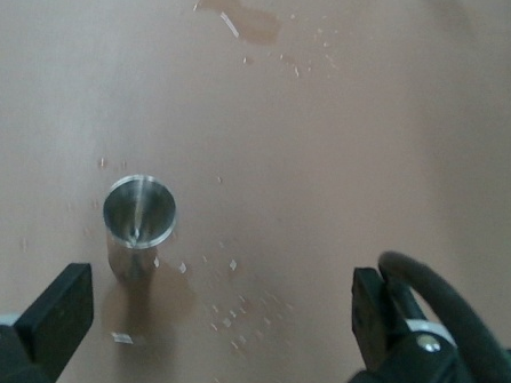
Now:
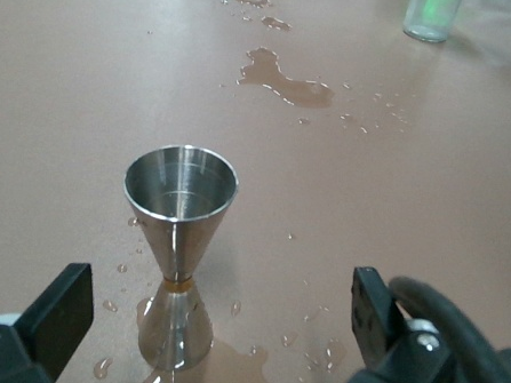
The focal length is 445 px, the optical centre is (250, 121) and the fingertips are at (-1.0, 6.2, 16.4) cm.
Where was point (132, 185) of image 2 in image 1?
[106, 216]
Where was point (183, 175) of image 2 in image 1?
[142, 200]
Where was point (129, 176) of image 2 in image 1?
[104, 210]
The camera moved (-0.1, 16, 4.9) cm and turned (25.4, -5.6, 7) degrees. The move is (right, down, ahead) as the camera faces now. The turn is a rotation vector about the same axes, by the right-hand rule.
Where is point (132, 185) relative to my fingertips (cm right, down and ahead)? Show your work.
In image 1: (106, 216)
Lens distortion: small
Without the rotation = (106, 216) rotated by (-25.4, 5.6, -7) degrees = (154, 474)
Shift in y = 474 - 185 = 289 px
Pixels from centre = 474 - 121 = 353 px
Depth = (focal length × move down - pixels from centre × move ahead) / shift = (445 × 16 - 353 × 4.9) / 289 = (7120 - 1729.7) / 289 = 5390.3 / 289 = 18.7 cm
Right of the camera = (x - centre x) × depth / focal length = (132 - 250) × 18.7 / 445 = -5.0 cm
Down from the camera = (y - centre y) × depth / focal length = (185 - 121) × 18.7 / 445 = 2.7 cm
From the fingertips = (right, down, depth) - fingertips = (-5.0, 2.7, 18.7) - (-1.0, 6.2, 16.4) = (-4.0, -3.5, 2.3) cm
Between the fingers? no
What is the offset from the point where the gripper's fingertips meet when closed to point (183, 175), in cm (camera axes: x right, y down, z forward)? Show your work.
In image 1: (142, 200)
Lens distortion: small
Without the rotation = (142, 200) rotated by (-25.4, 5.6, -7) degrees = (196, 447)
Shift in y = 447 - 175 = 272 px
Pixels from centre = 447 - 121 = 326 px
Depth = (focal length × move down - pixels from centre × move ahead) / shift = (445 × 16 - 326 × 4.9) / 272 = (7120 - 1597.4) / 272 = 5522.6 / 272 = 20.3 cm
Right of the camera = (x - centre x) × depth / focal length = (183 - 250) × 20.3 / 445 = -3.1 cm
Down from the camera = (y - centre y) × depth / focal length = (175 - 121) × 20.3 / 445 = 2.5 cm
From the fingertips = (right, down, depth) - fingertips = (-3.1, 2.5, 20.3) - (-1.0, 6.2, 16.4) = (-2.1, -3.7, 3.9) cm
Between the fingers? no
